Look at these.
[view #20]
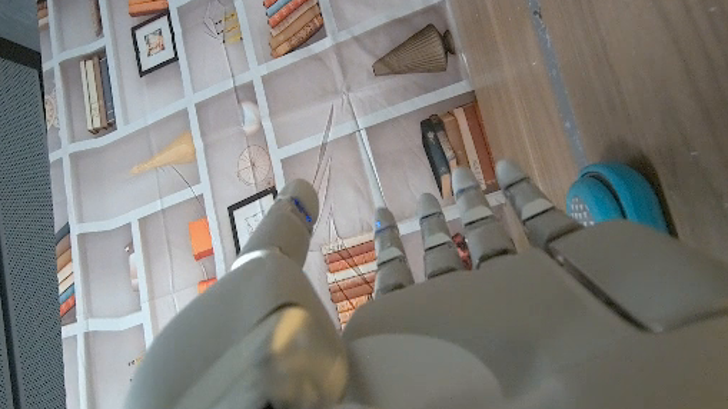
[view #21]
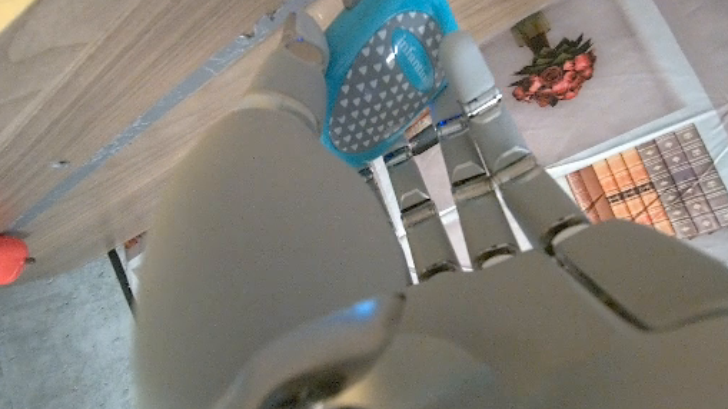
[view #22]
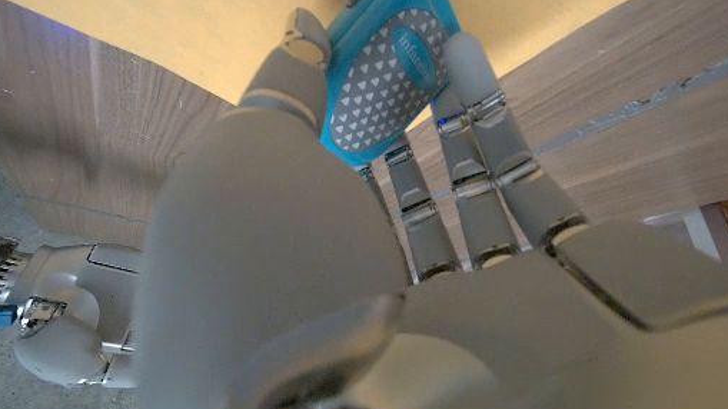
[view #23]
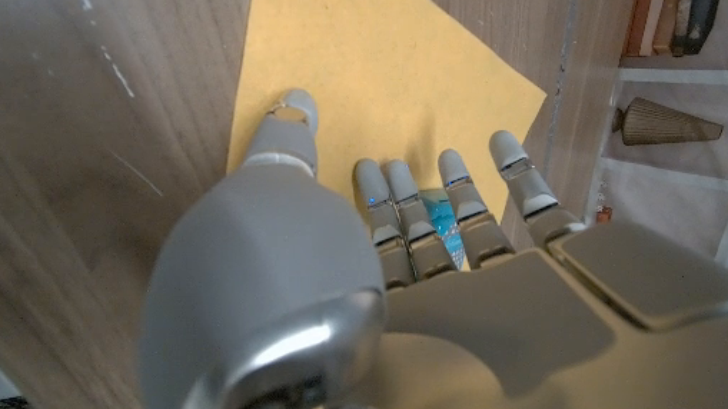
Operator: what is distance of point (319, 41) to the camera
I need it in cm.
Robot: 16.2 cm from the camera.
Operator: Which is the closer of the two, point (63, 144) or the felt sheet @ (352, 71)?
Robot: Point (63, 144), I think.
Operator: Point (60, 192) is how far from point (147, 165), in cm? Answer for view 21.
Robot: My estimate is 8.9 cm.
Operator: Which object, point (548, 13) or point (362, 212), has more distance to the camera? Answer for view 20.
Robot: point (362, 212)
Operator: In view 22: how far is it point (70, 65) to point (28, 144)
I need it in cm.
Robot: roughly 18.5 cm
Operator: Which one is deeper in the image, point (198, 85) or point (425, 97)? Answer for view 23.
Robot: It's point (425, 97).
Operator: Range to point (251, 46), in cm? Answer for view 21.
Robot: Looks like 25.8 cm.
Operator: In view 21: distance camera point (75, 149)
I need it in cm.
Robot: It's 30.0 cm away.
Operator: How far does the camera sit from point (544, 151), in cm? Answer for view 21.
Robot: The camera is 39.0 cm from point (544, 151).
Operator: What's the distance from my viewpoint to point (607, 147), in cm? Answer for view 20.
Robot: About 19.6 cm.
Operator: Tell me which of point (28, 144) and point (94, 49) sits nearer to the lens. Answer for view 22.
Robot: Point (94, 49), by the look of it.
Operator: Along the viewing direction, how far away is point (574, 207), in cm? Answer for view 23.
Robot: 59.2 cm, roughly.
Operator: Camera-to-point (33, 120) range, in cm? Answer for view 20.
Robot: It's roughly 128.2 cm from the lens.
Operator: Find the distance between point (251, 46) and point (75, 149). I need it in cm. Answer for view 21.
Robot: My estimate is 19.2 cm.
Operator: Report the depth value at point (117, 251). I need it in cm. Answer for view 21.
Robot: Point (117, 251) sits about 79.3 cm away.
